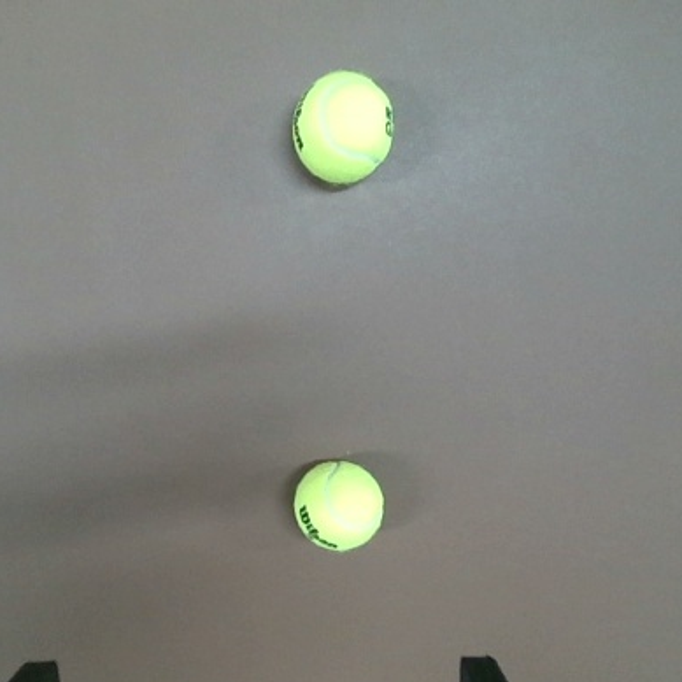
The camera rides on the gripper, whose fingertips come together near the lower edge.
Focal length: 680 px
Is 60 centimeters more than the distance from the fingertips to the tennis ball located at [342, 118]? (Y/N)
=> Y.
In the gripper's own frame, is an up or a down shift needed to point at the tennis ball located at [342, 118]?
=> Up.
